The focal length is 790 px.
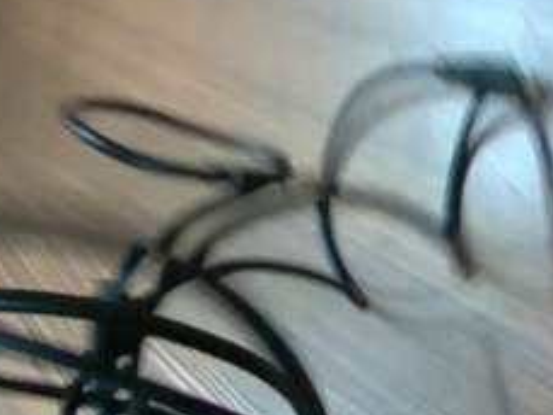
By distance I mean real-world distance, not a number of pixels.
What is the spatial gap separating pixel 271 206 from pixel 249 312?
0.215 ft

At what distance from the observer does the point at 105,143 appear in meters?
0.61

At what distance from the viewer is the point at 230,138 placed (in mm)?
511

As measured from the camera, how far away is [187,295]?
0.52 m

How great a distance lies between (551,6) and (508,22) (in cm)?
2.2

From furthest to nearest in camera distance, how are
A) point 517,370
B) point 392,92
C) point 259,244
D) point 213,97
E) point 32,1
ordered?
1. point 32,1
2. point 213,97
3. point 259,244
4. point 392,92
5. point 517,370

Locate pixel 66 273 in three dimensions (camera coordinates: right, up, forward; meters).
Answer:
(-0.165, -0.052, 0.625)

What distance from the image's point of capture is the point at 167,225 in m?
0.54

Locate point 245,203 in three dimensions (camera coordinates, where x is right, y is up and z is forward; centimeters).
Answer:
(-1.9, 0.2, 49.1)

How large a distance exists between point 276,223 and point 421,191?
0.10 metres

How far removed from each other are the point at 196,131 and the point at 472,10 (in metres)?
0.21

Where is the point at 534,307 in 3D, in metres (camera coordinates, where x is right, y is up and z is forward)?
(0.116, -0.045, 0.348)

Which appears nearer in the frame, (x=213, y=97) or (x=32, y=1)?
(x=213, y=97)

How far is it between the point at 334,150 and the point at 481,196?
10.1cm

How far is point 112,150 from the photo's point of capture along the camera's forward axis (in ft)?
1.97

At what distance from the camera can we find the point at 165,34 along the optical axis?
22.83 inches

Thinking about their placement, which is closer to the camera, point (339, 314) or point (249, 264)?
point (339, 314)

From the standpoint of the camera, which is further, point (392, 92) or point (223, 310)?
point (223, 310)

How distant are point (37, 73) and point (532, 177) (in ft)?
1.63

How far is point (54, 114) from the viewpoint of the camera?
679 millimetres

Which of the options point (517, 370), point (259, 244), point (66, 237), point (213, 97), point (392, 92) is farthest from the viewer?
point (66, 237)

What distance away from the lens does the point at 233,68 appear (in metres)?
0.52

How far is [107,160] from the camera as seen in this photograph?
60.7 centimetres
